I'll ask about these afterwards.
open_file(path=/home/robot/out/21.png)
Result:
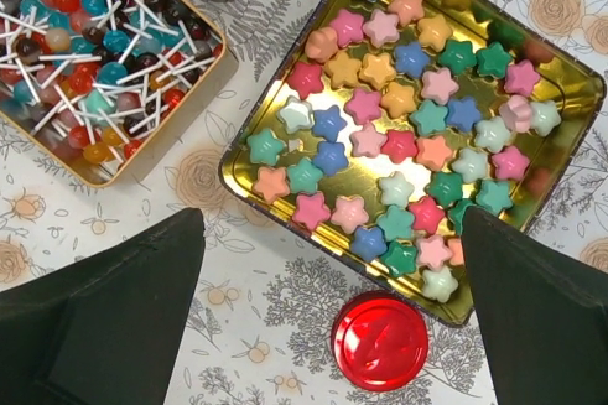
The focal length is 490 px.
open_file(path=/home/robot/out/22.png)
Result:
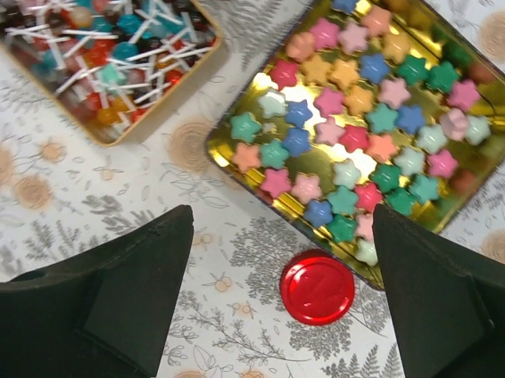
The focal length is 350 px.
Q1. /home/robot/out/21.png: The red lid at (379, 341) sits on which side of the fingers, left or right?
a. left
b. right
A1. b. right

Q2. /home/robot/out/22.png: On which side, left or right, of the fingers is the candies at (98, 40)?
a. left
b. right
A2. a. left

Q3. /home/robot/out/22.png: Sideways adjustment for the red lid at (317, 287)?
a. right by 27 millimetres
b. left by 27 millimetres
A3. a. right by 27 millimetres

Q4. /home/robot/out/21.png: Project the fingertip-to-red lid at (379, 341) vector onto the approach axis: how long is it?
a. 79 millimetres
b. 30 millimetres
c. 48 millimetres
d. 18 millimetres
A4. b. 30 millimetres

